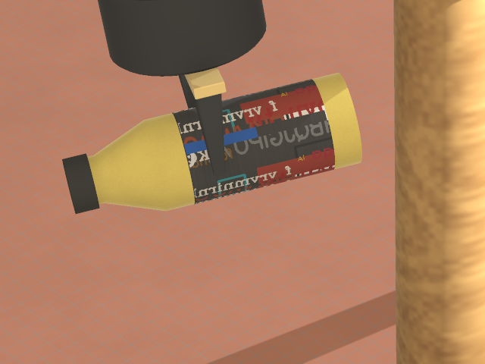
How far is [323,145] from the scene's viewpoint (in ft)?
3.45

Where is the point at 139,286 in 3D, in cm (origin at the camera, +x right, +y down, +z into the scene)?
(-6.2, 6.2, 119.7)

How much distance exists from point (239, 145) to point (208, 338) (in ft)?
0.49

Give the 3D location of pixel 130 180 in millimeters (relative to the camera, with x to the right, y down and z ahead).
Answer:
(-58, -1, 1044)

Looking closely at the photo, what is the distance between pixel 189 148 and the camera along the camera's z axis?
104.1cm

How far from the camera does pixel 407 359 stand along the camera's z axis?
0.56 m

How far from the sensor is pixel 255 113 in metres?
1.05

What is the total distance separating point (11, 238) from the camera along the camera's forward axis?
1.25m

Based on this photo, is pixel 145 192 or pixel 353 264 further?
pixel 353 264

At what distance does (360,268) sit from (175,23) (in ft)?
0.90

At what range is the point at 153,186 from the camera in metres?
1.04

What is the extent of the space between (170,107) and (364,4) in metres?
0.22

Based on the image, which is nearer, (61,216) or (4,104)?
(61,216)

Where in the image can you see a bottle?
(252, 149)

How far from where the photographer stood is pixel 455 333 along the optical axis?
0.55 meters

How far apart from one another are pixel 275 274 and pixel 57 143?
0.23 m

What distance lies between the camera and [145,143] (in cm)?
104.4

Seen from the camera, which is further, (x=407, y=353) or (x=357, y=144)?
(x=357, y=144)
